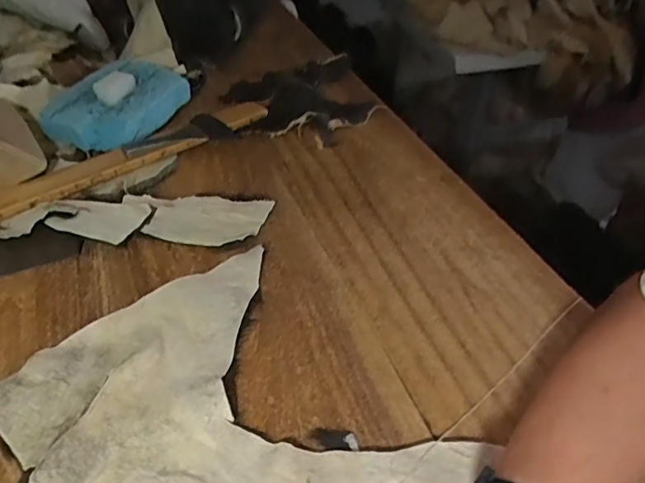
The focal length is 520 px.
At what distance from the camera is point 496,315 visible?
1.583 ft

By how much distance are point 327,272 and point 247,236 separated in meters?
0.093

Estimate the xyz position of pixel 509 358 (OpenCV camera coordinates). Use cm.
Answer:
(16.1, 10.1, 44.6)

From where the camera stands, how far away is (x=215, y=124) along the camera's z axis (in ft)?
2.267

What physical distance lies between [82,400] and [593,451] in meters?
0.359

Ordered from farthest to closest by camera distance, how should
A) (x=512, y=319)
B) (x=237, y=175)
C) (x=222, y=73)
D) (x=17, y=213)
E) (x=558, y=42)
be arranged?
(x=558, y=42)
(x=222, y=73)
(x=237, y=175)
(x=17, y=213)
(x=512, y=319)

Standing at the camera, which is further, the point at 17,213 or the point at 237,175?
the point at 237,175

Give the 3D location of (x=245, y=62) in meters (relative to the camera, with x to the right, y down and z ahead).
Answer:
(-0.128, -0.299, 0.865)

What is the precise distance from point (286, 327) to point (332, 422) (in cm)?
10.1

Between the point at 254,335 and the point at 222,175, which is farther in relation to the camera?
the point at 222,175

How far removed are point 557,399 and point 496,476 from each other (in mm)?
58

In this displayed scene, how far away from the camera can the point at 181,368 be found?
1.417 feet

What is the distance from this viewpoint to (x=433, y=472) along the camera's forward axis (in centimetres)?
36.8

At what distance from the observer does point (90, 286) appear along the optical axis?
51.1 cm

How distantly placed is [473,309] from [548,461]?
0.720 ft

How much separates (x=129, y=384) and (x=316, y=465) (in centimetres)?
16.5

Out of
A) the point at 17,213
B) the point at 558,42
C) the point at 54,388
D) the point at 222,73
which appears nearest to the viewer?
the point at 54,388

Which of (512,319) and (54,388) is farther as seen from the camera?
(512,319)

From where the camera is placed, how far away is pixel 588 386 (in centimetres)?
29.6

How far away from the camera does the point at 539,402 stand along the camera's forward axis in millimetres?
312

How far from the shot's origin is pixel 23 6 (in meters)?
0.812

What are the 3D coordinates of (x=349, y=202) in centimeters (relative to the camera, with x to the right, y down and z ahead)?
(3.1, -4.6, 60.6)

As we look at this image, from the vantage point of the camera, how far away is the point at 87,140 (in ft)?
2.174
